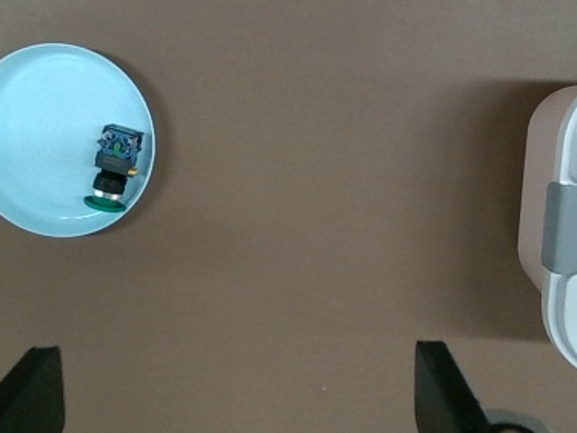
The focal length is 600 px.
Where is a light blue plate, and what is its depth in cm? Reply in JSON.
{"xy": [37, 113], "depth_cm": 57.2}
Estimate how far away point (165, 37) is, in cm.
56.4
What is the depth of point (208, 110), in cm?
57.1
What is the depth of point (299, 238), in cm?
58.4
